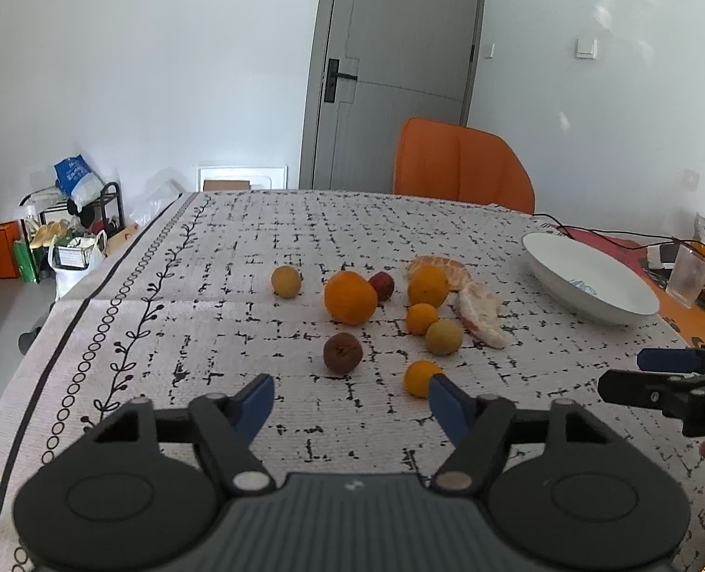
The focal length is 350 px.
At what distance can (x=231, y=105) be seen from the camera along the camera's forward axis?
4.852ft

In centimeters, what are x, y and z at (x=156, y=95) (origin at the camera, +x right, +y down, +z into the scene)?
(-98.8, -97.4, 134.5)

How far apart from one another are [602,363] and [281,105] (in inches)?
67.56

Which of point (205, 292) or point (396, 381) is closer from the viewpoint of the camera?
point (396, 381)

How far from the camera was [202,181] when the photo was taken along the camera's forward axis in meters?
1.615

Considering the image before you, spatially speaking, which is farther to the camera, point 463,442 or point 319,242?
point 319,242

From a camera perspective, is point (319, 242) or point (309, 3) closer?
point (319, 242)

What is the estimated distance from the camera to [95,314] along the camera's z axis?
0.227m

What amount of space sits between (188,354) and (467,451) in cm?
19.7

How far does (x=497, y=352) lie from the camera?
10.14 inches

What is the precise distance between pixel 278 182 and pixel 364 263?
1.510m

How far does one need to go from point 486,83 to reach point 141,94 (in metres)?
1.790

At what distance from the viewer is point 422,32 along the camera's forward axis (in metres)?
1.441

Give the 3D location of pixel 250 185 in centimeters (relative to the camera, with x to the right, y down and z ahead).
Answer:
(-52.6, -52.2, 168.1)

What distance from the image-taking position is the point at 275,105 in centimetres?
152.9

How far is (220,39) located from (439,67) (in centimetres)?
114.6

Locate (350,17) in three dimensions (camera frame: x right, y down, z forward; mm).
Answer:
(-11, -1348, 1348)

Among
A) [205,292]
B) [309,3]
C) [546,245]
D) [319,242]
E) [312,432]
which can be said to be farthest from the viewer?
[309,3]

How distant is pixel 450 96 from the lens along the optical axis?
5.442ft

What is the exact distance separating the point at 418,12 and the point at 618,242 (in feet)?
5.029

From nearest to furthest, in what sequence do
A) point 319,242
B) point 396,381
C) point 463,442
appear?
point 463,442 < point 396,381 < point 319,242

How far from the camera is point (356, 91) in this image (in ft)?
5.136

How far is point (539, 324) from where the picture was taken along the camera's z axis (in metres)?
0.299
